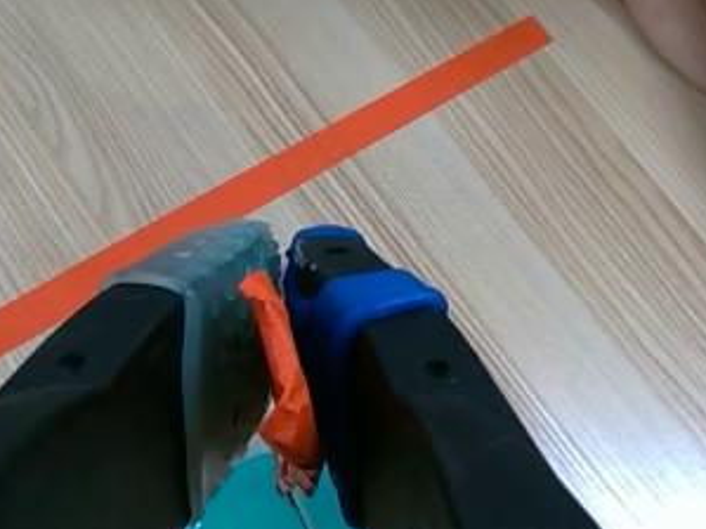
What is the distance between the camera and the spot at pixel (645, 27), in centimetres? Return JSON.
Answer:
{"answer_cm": 50.6}
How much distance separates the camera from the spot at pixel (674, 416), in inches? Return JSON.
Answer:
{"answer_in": 17.4}
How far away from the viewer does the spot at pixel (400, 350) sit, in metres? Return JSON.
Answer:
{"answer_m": 0.095}
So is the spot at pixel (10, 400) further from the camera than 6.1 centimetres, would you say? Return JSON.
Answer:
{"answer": true}
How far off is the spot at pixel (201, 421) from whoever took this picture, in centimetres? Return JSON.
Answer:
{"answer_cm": 10.9}
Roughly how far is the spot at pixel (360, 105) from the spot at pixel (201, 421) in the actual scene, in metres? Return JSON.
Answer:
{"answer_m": 0.381}
